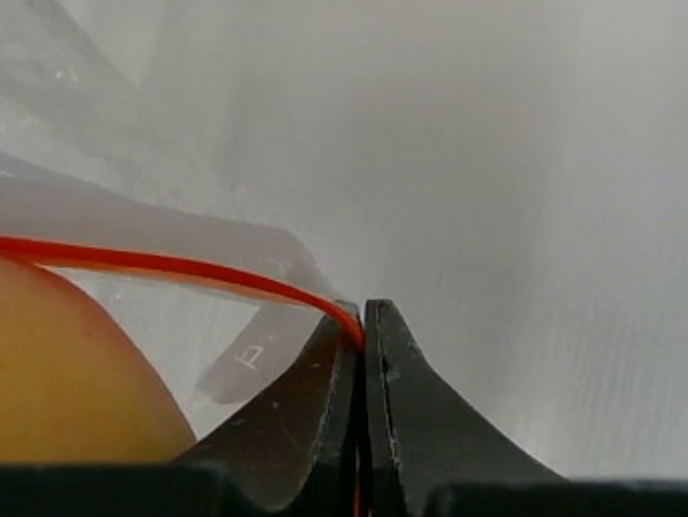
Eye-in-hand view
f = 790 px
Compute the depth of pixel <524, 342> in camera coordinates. roughly 28.5 cm
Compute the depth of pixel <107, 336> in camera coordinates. roughly 12.0 cm
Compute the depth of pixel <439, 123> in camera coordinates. roughly 30.2 cm
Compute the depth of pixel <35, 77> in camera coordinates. roughly 36.7 cm
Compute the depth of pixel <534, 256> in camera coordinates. roughly 28.6 cm
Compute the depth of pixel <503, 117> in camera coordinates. roughly 29.3 cm
